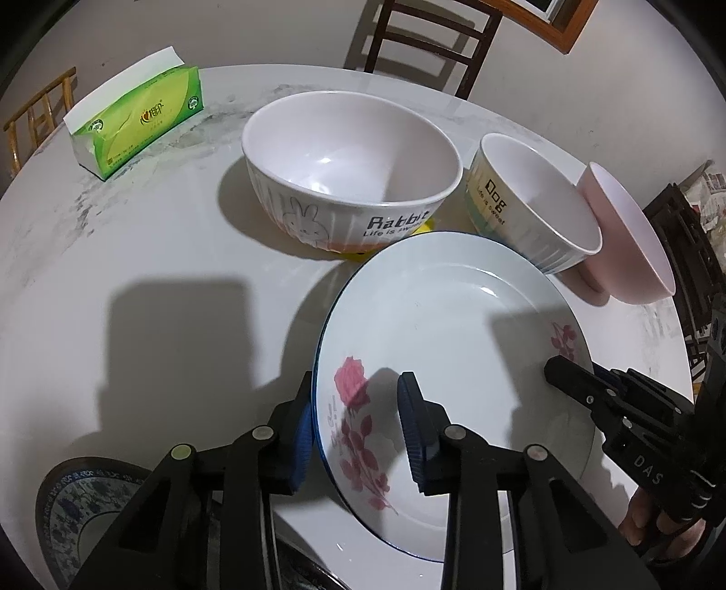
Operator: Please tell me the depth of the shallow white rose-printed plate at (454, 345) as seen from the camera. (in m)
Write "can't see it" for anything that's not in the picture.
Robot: 0.147 metres
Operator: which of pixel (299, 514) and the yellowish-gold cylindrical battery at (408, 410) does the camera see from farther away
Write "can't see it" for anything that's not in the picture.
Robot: can't see it
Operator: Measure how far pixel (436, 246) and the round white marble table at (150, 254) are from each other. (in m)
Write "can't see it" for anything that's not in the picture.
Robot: 0.172 metres
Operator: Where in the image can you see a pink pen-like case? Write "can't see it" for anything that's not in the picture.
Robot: can't see it
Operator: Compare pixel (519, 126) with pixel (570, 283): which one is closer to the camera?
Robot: pixel (570, 283)
